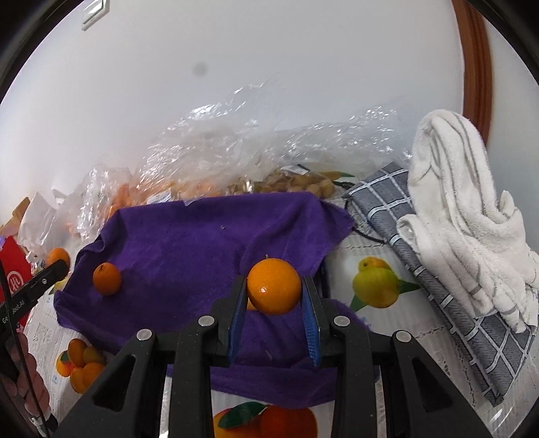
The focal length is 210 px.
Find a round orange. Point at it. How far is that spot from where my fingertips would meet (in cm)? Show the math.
Where the fingertips would meet: pixel (275, 286), depth ≈ 12.9 cm
Round orange: pixel (274, 283), depth ≈ 10.4 cm
Ahead = object depth - fingertip depth = 10.4 - 12.9 = -2.5 cm
Right of the fingertips ≈ -0.1 cm
Down from the fingertips ≈ -0.9 cm
Distance = √(ahead² + right² + down²) = √((-2.5)² + (-0.1)² + (-0.9)²) = 2.7 cm
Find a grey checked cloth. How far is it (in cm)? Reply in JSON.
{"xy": [384, 202], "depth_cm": 22.3}
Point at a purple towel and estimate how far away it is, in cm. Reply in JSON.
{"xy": [178, 257], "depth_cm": 23.7}
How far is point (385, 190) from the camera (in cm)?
23.3
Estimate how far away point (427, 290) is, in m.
0.153
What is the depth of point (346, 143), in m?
0.223
